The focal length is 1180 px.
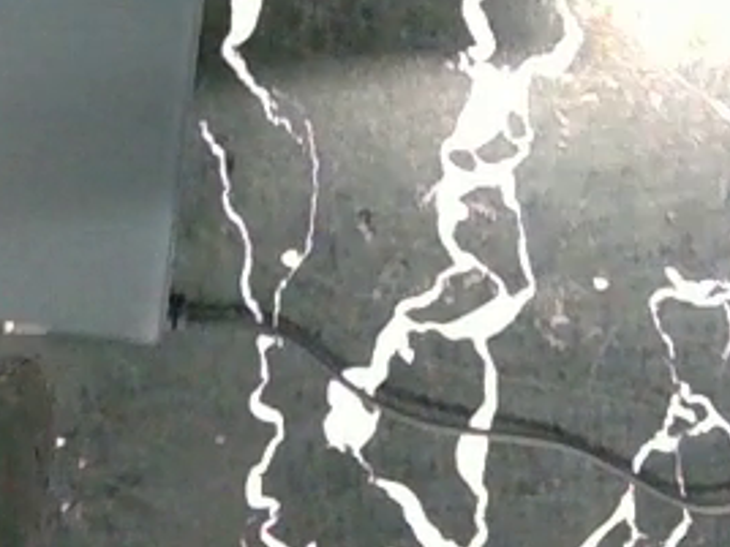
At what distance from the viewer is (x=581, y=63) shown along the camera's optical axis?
21.0cm

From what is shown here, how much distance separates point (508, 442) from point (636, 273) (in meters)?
0.047

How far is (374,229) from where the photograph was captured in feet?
0.741

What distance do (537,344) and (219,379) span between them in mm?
65

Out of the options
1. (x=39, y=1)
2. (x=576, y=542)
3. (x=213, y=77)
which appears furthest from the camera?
(x=576, y=542)

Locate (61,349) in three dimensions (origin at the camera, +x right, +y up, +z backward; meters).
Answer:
(-0.060, -0.015, -0.237)

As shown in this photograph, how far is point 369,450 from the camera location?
0.829 ft

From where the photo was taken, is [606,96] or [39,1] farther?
[606,96]

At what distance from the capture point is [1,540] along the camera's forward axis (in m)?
0.135

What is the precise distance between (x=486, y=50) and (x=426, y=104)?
1.5cm

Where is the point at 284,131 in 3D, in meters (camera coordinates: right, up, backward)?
(-0.014, 0.026, -0.215)

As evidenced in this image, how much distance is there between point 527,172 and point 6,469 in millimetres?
118

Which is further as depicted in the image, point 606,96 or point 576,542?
point 576,542

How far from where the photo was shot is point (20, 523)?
143 mm

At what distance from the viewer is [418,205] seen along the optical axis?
0.224 meters

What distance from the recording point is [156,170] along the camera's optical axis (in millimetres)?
190

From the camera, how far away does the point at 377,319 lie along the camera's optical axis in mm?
236

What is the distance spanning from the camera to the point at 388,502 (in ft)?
0.854

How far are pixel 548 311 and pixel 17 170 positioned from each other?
4.20 inches

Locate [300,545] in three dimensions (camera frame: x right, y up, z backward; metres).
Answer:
(-0.014, -0.061, -0.266)

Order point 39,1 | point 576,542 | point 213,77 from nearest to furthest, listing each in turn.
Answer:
point 39,1, point 213,77, point 576,542

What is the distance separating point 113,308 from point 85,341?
0.037m
